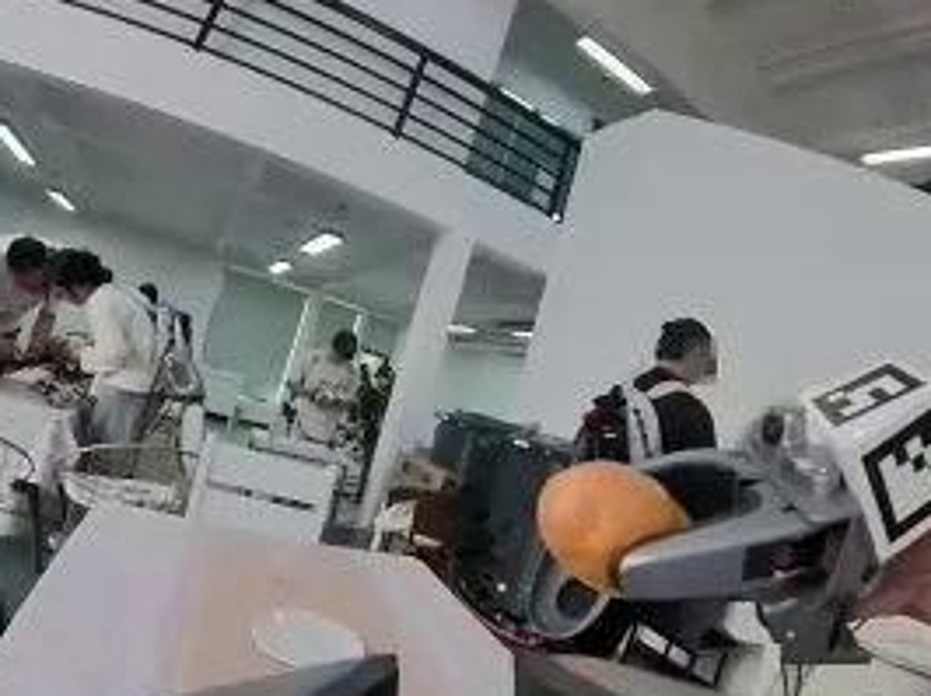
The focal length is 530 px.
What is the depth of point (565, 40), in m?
5.50
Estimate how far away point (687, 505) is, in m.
0.32
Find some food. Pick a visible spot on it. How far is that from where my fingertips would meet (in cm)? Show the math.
Where the fingertips would meet: pixel (494, 642), depth ~ 11.0 cm
Food: pixel (600, 522), depth ~ 25.6 cm
Ahead = object depth - fingertip depth = 25.6 - 11.0 = 14.6 cm
Right of the fingertips ~ 6.3 cm
Down from the fingertips ~ 0.8 cm
Distance = sqrt(ahead**2 + right**2 + down**2) = sqrt(14.6**2 + 6.3**2 + 0.8**2) = 15.9 cm
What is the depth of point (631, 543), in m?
0.25
